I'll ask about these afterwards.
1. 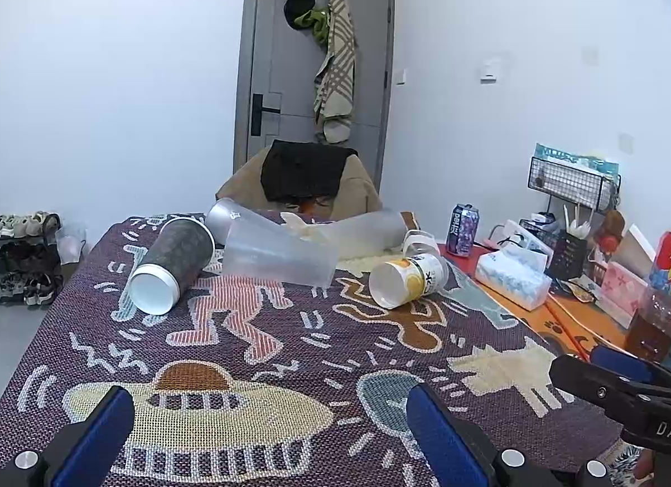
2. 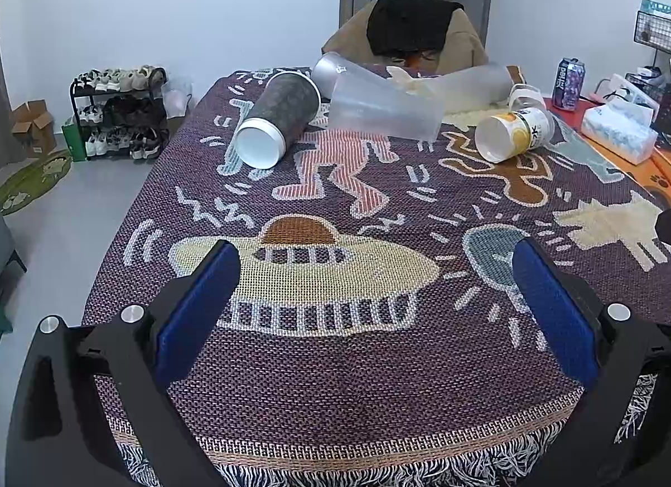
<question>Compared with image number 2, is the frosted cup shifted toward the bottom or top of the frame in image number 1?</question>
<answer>Bottom.</answer>
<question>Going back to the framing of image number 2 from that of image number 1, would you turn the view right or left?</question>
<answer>Left.</answer>
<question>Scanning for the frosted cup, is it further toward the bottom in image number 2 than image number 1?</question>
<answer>No.</answer>
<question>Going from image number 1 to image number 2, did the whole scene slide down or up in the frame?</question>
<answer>Up.</answer>
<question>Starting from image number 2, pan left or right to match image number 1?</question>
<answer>Right.</answer>
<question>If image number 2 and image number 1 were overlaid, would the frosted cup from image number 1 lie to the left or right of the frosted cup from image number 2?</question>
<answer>Left.</answer>
